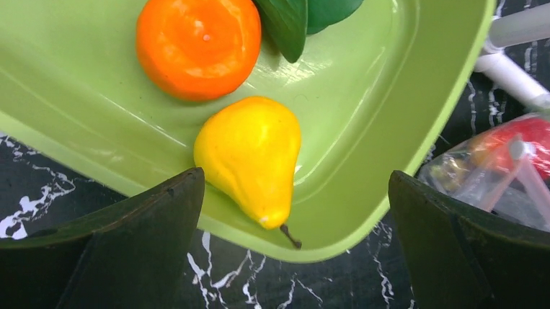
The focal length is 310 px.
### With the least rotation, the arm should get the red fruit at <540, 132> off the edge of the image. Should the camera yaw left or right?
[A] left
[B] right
[A] left

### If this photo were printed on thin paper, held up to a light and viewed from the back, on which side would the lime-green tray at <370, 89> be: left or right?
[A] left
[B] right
[A] left

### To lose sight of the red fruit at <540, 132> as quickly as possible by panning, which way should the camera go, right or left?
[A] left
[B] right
[A] left

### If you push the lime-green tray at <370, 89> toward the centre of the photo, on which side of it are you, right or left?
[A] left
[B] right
[B] right

